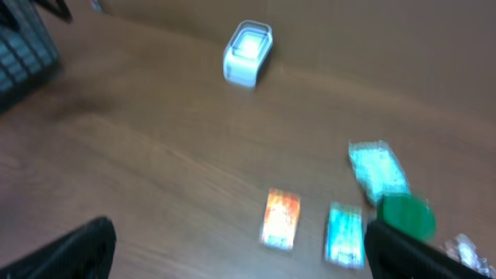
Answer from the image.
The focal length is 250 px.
How wide does the orange packet seen at (280,224) measure? Roughly is fine. Reply in plain English.
A grasp on the orange packet seen at (280,224) requires a jaw opening of about 49 millimeters.
Find the depth of the teal packet seen at (380,173). Roughly is fine. Reply in plain English.
Along the camera's viewing axis, the teal packet seen at (380,173) is 430 millimeters out.
